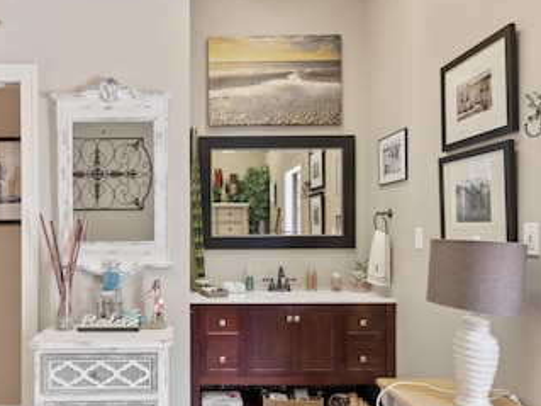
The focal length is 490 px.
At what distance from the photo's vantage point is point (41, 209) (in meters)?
2.37

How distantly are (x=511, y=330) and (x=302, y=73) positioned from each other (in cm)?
220

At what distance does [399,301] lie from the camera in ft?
10.1

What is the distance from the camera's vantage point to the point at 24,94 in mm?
2380

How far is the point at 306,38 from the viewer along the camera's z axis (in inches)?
141

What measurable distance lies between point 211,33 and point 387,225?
5.90ft

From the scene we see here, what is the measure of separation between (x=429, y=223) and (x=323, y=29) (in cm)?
170

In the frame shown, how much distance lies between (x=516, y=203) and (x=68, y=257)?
6.46ft

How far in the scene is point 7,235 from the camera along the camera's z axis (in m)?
3.31

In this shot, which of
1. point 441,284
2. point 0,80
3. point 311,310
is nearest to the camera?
point 441,284

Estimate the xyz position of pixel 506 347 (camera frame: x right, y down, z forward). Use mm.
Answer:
(905, 573, 2051)

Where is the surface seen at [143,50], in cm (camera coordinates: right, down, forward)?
(-67, -79, 250)

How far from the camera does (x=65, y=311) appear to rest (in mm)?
2220

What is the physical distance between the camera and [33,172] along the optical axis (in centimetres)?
236

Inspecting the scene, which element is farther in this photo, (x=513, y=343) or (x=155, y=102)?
(x=155, y=102)

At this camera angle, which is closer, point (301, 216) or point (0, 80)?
point (0, 80)

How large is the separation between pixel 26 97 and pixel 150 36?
716 millimetres

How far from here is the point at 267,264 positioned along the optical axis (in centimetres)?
347

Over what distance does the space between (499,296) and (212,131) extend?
226 centimetres

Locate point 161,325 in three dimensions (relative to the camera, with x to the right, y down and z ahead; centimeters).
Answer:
(-55, 61, 233)

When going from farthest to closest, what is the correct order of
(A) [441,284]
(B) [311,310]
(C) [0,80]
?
1. (B) [311,310]
2. (C) [0,80]
3. (A) [441,284]

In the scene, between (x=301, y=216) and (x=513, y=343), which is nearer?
(x=513, y=343)

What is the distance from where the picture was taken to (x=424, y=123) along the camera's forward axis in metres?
2.78
